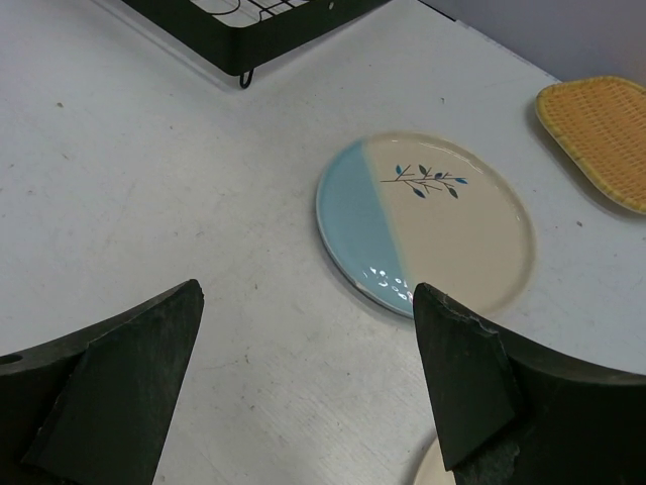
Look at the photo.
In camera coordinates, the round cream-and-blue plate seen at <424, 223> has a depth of 36.3 centimetres.
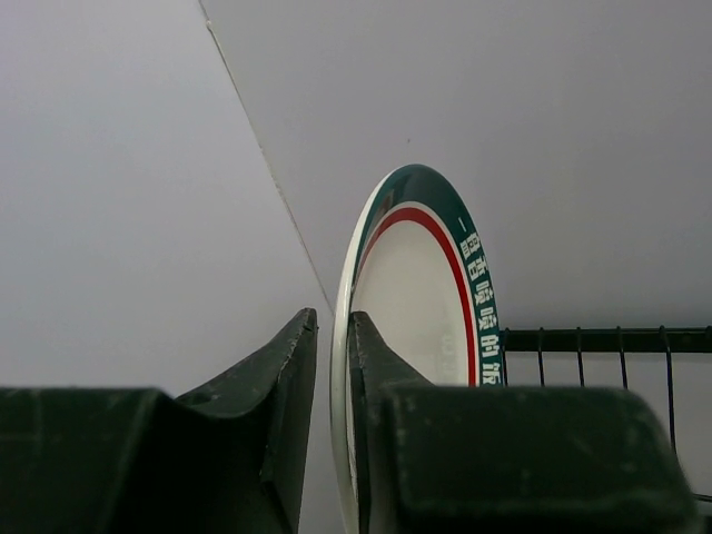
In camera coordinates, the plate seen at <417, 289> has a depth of 20.0 centimetres.
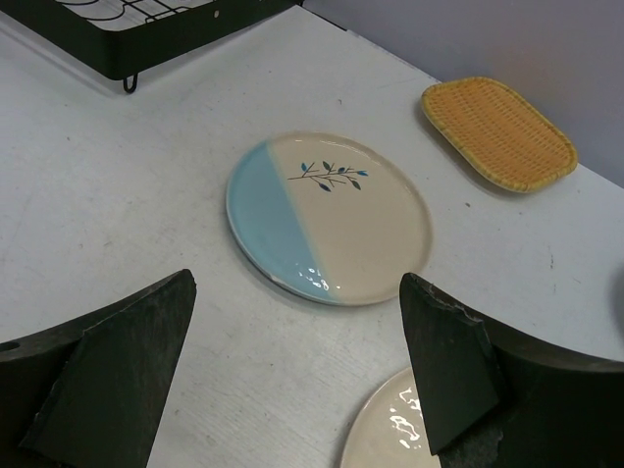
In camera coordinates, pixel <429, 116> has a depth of 49.3 centimetres.
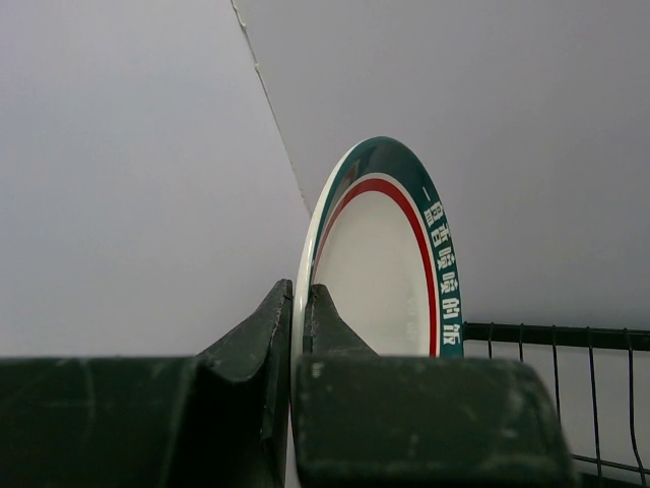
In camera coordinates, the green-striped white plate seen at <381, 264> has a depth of 21.0 centimetres.
